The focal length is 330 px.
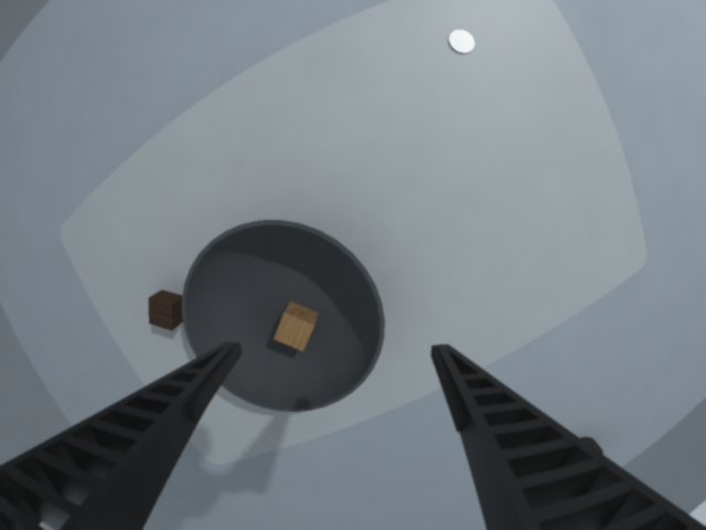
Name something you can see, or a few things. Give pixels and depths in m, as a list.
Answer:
- coin [461, 41]: 0.197 m
- bowl [254, 304]: 0.245 m
- cube [296, 326]: 0.224 m

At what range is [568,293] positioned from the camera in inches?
9.62

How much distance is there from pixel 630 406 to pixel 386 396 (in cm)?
31.7

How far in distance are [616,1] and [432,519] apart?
0.61 metres

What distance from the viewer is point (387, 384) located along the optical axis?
0.872 ft

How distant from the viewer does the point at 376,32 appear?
0.652 feet

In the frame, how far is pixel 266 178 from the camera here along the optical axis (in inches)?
8.91

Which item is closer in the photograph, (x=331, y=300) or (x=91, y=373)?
(x=331, y=300)

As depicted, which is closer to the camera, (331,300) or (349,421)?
(331,300)

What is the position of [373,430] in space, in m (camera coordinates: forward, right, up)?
(0.280, 0.019, -0.152)

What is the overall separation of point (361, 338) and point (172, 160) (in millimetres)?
197

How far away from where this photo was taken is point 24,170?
0.22m

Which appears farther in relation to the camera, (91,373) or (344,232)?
(91,373)

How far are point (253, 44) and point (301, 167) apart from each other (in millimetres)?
105

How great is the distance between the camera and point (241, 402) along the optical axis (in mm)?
274

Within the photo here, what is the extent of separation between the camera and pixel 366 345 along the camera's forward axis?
0.23 meters

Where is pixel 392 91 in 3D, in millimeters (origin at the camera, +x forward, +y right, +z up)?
(210, 27, 121)

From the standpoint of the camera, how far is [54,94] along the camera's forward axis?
0.20m
